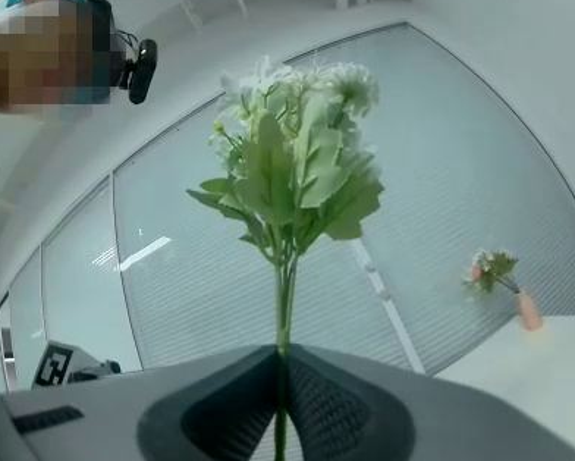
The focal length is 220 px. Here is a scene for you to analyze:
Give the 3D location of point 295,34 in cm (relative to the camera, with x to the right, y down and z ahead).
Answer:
(6.3, -120.7, 111.1)

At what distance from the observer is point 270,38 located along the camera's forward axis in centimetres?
114.4

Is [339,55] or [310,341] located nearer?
[310,341]

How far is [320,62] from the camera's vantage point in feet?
3.41

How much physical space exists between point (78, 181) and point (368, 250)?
1926mm

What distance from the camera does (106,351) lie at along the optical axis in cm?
85.1

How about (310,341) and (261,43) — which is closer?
(310,341)

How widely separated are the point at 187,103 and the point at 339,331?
140.7 cm

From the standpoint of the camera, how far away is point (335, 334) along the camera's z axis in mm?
721

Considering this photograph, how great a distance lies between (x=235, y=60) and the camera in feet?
3.76

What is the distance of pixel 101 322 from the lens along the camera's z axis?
0.90 metres

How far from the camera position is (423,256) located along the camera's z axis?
0.72 m

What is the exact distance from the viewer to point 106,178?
3.778 ft

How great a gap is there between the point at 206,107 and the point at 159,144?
13.54 inches

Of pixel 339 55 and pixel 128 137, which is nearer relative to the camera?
pixel 339 55

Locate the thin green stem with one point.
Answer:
(279, 301)

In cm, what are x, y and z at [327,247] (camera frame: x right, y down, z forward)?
(14.9, 6.2, 80.7)

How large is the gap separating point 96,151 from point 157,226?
0.99 metres
